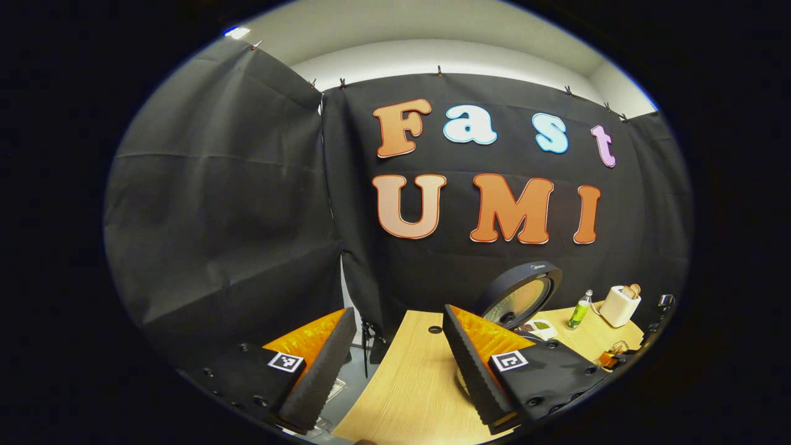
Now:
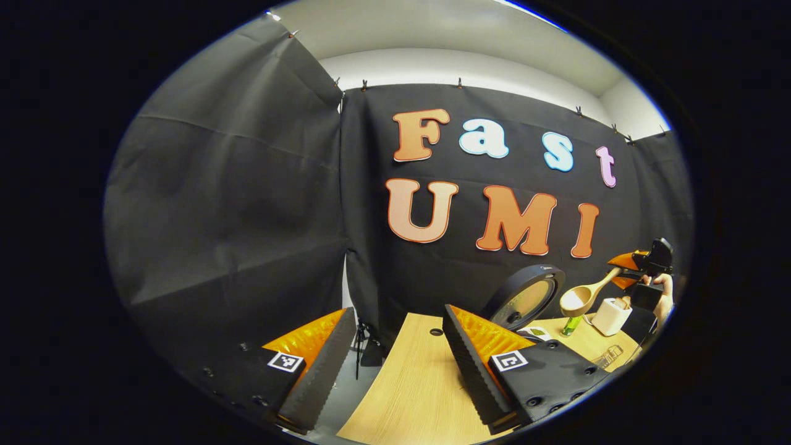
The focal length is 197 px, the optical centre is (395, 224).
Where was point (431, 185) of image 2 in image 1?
[418, 179]
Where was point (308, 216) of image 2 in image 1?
[296, 222]
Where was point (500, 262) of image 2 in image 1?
[497, 254]
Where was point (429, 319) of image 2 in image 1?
[429, 317]
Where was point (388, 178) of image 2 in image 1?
[374, 176]
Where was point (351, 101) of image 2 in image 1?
[331, 100]
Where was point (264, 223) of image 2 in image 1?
[251, 236]
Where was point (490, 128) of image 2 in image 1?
[475, 114]
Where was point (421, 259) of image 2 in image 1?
[416, 256]
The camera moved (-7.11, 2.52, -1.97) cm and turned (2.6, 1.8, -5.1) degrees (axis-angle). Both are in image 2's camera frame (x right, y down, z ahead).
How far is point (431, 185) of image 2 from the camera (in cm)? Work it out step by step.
Match in image 1: (418, 179)
Lens distortion: small
Corrected for the turn = (418, 179) rotated by (-2.6, -1.8, 5.1) degrees = (415, 190)
Parallax in x = 415 - 431 = -16 px
Pixels from centre = 415 - 395 = 20 px
Depth = (focal length * move right - pixels from centre * move ahead) / parallax = (197 * (-7.11) - 20 * (-1.97)) / (-16) = (-1400.67 - (-39.4)) / (-16) = -1361.27 / (-16) = 85.1 cm
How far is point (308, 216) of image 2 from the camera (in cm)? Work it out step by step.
Match in image 1: (296, 222)
Lens distortion: too large to triangulate
Depth ≈ 71.2 cm
